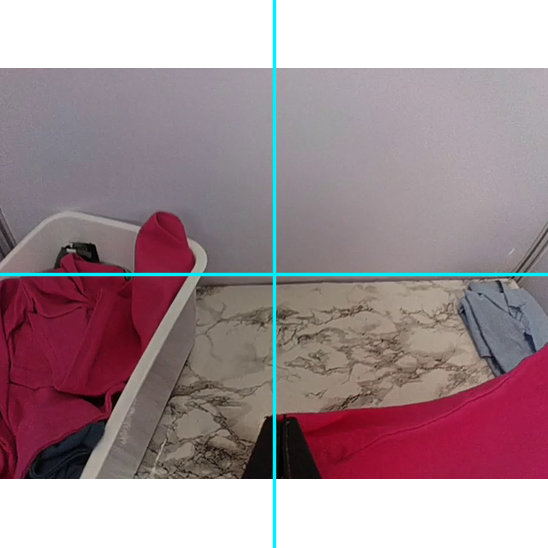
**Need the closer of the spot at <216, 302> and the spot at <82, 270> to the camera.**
the spot at <82, 270>

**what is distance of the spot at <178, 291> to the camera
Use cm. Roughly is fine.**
about 28 centimetres

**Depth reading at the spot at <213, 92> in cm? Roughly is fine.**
about 28 centimetres

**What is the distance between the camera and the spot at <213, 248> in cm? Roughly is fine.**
about 45 centimetres

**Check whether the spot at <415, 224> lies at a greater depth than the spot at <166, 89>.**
yes

